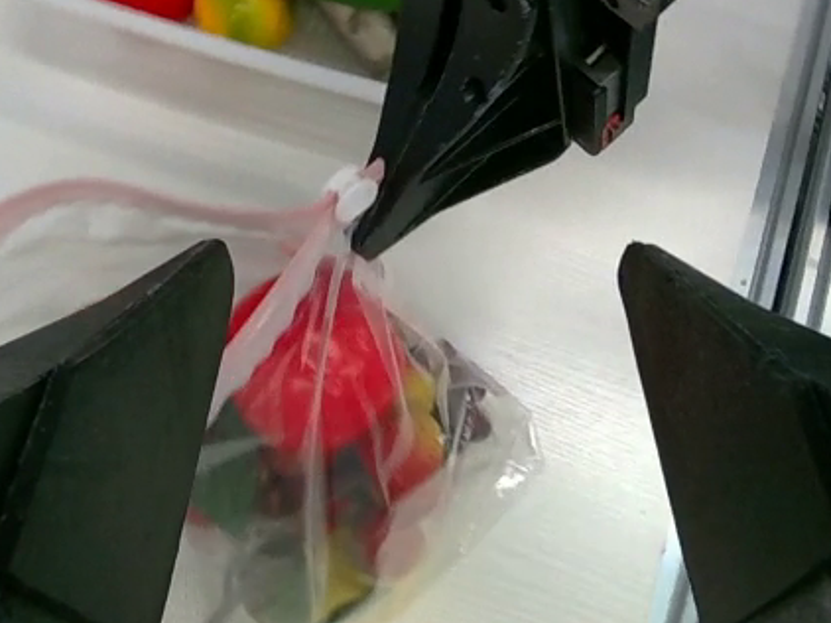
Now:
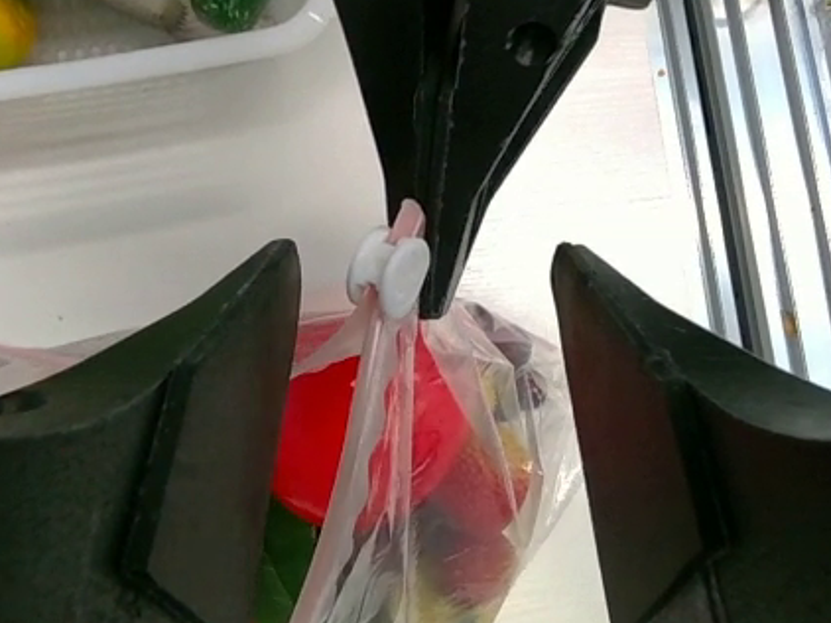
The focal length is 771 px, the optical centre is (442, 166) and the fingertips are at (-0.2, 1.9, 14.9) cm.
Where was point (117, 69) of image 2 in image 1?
[329, 79]
